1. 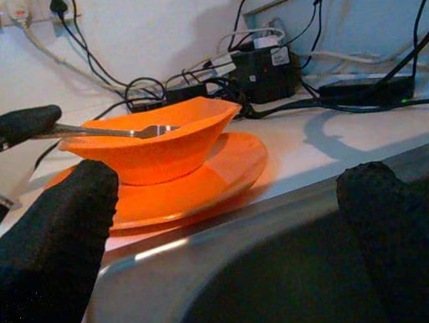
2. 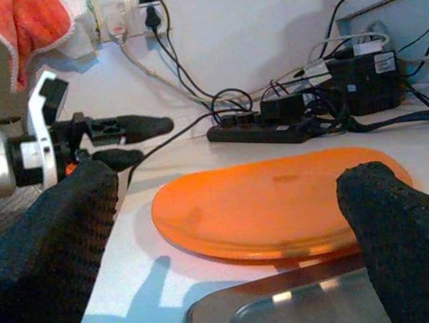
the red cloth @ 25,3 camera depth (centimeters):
62.5
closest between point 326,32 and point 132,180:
point 132,180
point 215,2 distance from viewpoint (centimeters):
74.5
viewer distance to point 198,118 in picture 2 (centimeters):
79.9
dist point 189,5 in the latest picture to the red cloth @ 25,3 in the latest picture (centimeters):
32.7
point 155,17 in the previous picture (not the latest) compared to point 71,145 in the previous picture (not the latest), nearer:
point 71,145 in the previous picture (not the latest)
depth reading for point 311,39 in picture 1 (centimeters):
64.4
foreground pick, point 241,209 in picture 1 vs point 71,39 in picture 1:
point 241,209 in picture 1
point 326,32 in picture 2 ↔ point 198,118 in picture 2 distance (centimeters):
37.2
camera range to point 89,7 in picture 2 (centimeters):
68.3
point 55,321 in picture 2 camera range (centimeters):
6.7
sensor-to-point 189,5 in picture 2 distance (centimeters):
73.7
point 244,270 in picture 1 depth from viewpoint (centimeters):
21.6
